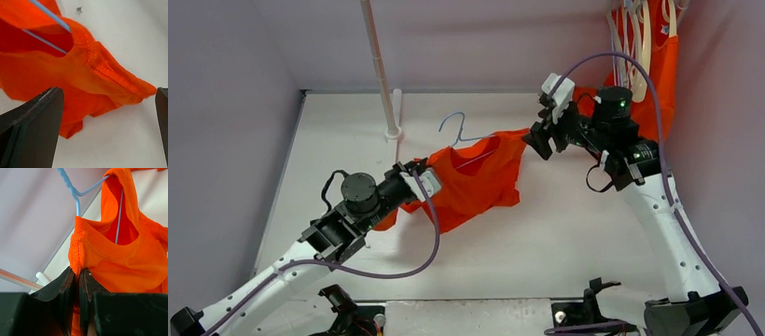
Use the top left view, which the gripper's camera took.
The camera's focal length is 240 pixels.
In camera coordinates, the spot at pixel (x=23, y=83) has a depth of 410mm.
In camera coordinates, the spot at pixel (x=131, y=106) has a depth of 488mm.
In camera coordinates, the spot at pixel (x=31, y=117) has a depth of 99mm.
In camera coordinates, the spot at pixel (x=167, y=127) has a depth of 121mm.
